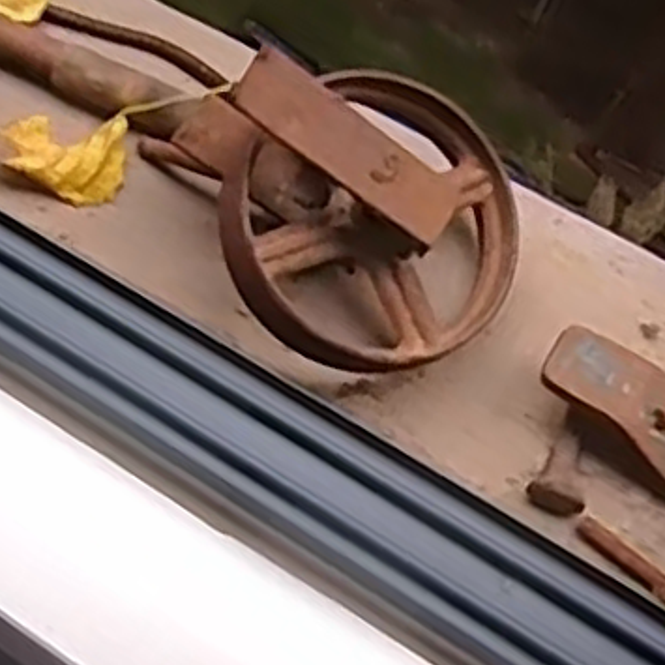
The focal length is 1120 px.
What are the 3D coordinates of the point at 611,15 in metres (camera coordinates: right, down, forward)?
(0.566, -0.646, 2.311)

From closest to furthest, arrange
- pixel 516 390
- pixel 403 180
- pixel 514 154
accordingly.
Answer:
pixel 403 180, pixel 516 390, pixel 514 154

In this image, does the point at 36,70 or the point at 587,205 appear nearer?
the point at 36,70

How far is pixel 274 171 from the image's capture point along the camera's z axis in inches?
26.47

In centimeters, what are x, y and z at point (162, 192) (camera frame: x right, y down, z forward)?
(-11.1, -9.1, 72.0)

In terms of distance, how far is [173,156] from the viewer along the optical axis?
720 millimetres

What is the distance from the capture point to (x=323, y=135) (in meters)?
0.606

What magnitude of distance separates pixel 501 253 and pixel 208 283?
0.583 ft

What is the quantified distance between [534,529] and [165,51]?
15.68 inches

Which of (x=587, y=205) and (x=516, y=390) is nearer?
(x=516, y=390)

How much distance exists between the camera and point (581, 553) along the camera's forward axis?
2.147 feet

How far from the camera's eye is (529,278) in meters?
0.715

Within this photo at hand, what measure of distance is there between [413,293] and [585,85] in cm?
189.7

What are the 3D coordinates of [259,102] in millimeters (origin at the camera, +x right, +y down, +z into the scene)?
(-39, -123, 592)

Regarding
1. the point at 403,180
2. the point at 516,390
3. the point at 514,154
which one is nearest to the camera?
the point at 403,180

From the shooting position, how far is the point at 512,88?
2502mm

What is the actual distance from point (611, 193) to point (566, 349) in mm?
1738

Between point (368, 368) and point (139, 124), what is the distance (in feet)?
0.735

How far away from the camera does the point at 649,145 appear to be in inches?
95.62

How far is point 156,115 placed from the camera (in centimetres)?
71.5

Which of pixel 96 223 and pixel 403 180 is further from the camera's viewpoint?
pixel 96 223

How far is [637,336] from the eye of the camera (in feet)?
2.352

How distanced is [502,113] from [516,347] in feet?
6.288
